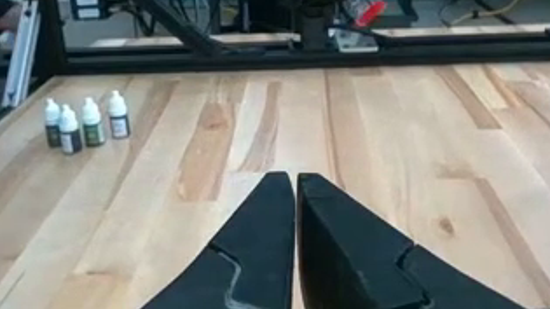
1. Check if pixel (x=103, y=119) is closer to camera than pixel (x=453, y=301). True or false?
false
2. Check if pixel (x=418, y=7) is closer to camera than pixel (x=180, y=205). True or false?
false
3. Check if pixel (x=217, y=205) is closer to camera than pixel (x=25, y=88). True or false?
true
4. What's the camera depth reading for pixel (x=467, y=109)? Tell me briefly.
608 millimeters or so.
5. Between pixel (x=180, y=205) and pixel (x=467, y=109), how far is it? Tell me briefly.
323 millimeters
